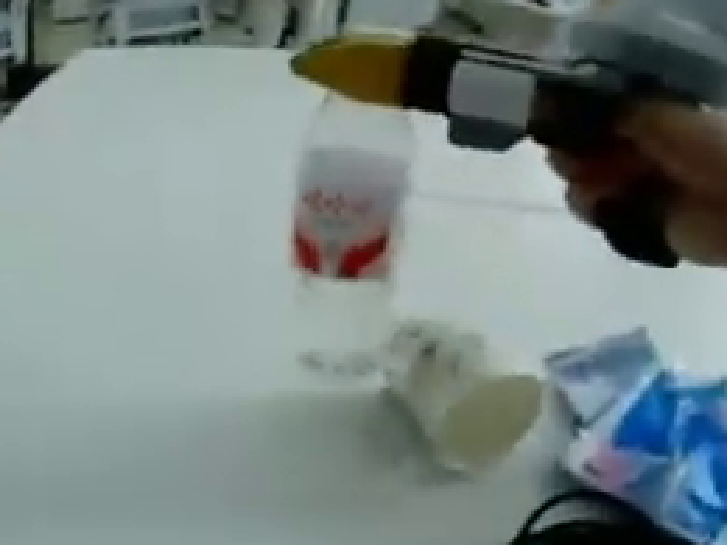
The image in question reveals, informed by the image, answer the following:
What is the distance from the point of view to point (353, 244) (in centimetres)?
27.1

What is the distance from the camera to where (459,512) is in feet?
0.977

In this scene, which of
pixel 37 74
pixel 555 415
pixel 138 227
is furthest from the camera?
pixel 37 74

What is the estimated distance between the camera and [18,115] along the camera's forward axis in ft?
2.312

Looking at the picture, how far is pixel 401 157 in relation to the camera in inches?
10.07

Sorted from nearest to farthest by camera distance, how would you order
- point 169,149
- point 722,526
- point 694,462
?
point 722,526, point 694,462, point 169,149

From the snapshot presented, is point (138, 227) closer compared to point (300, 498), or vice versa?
point (300, 498)

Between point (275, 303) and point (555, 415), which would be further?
point (275, 303)

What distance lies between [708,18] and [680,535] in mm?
260

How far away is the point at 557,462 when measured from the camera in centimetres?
33.6

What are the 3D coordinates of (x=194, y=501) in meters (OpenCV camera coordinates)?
(-0.091, 0.114, 0.283)

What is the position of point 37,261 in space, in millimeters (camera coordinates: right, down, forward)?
(-270, -20, 439)

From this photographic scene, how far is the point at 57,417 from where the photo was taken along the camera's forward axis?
31.4cm

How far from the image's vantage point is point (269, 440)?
325 mm

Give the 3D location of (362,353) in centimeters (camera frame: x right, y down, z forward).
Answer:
(-0.1, 4.2, 30.7)

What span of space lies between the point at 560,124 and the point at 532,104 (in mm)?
16

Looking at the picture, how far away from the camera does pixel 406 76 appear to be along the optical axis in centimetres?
22.7

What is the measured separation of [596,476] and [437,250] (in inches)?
10.66

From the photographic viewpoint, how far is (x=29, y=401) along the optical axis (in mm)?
321

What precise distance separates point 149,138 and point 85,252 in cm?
24.7

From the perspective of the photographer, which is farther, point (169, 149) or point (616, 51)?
point (169, 149)

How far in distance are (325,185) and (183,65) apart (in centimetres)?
79.2

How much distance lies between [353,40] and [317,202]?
75 mm
